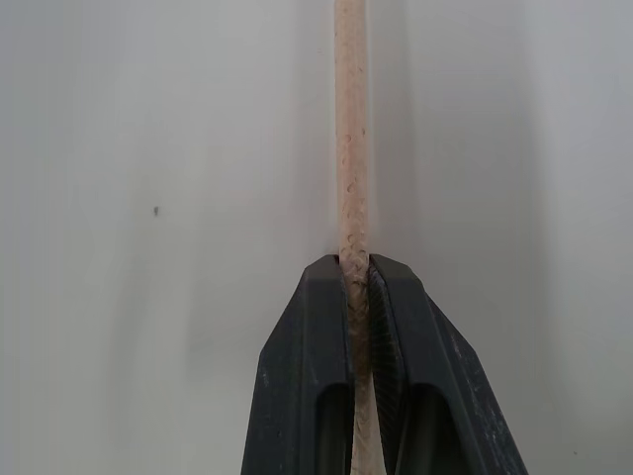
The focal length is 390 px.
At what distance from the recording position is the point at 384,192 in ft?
0.353

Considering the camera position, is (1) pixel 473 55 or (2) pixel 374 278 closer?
(2) pixel 374 278

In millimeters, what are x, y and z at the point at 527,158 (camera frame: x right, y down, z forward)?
(60, -23, 111)

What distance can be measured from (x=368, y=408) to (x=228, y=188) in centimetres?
6.8

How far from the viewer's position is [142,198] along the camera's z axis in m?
0.112

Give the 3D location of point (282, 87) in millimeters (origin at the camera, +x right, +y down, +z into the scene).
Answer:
(-10, -44, 114)

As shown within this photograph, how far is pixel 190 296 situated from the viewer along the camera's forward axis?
0.347 feet

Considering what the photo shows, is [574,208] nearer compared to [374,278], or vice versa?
[374,278]

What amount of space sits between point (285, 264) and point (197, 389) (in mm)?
39

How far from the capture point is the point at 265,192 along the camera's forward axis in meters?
0.110

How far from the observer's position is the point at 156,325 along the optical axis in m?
0.105

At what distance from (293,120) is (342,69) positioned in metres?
0.023

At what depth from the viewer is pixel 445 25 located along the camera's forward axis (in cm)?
12.0

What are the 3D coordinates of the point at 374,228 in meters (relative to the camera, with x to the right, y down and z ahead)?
(0.016, -0.003, 0.105)

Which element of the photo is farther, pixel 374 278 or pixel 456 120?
pixel 456 120

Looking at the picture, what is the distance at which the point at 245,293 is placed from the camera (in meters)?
0.105

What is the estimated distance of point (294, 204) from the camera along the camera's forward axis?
0.108 m

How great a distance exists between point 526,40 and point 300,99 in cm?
7.3

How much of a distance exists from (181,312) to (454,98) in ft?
0.324

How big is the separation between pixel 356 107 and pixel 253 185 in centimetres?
3.6

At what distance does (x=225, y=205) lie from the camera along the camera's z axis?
0.361ft
